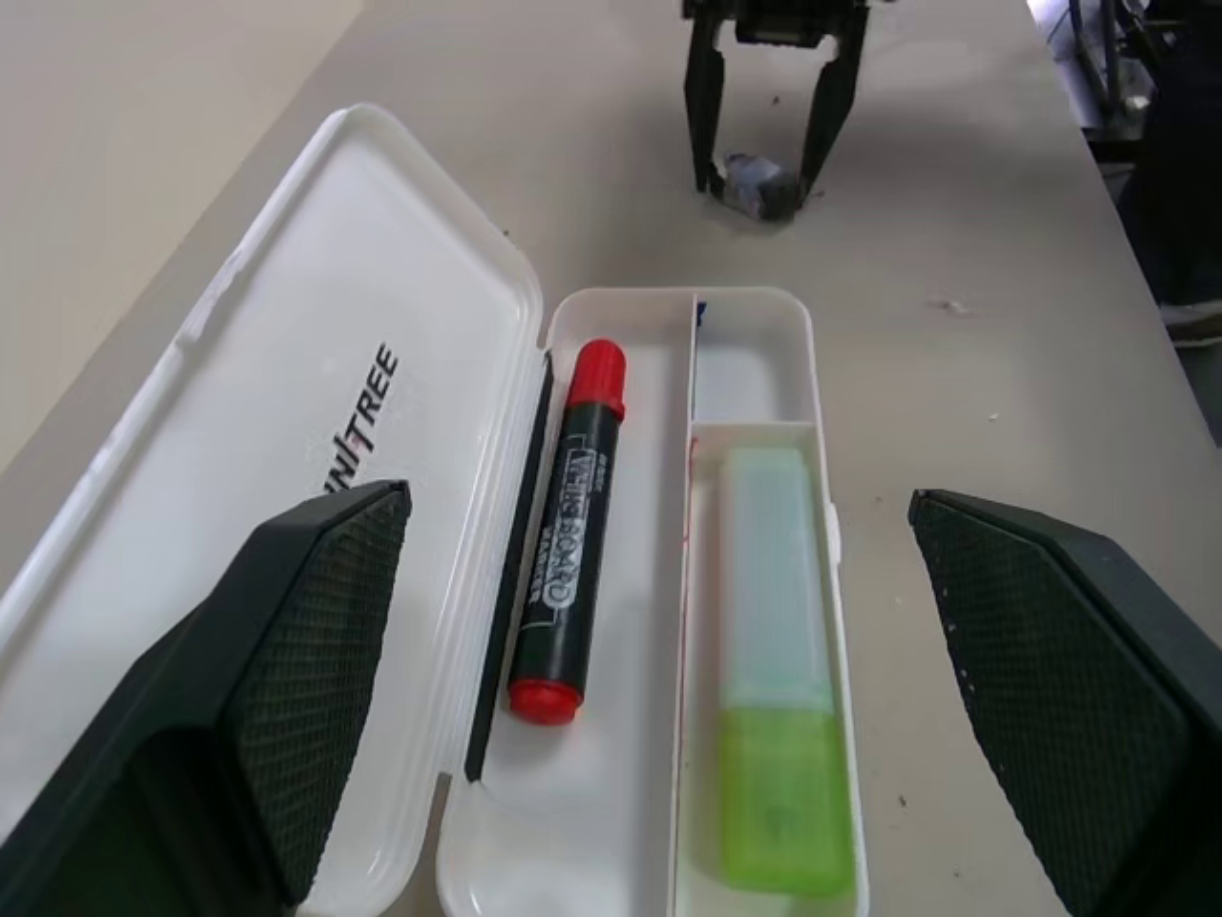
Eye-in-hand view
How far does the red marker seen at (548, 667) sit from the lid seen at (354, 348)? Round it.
4 inches.

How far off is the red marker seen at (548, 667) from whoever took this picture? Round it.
7 inches.

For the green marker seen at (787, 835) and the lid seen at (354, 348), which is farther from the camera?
The lid.

